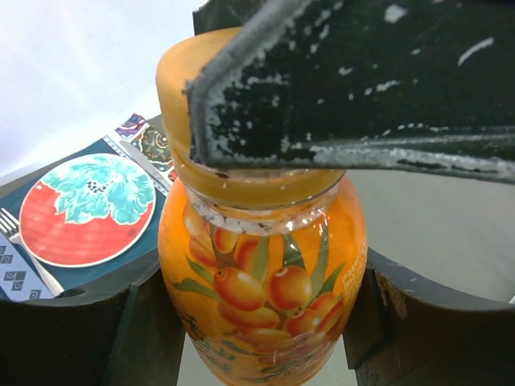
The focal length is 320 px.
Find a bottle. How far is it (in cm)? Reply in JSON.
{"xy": [263, 247], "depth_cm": 7.2}
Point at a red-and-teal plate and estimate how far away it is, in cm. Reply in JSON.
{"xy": [90, 208], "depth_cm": 54.7}
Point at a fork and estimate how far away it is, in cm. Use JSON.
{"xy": [10, 225], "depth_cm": 52.4}
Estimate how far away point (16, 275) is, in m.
0.490
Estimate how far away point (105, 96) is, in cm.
61.6
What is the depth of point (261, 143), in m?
0.043
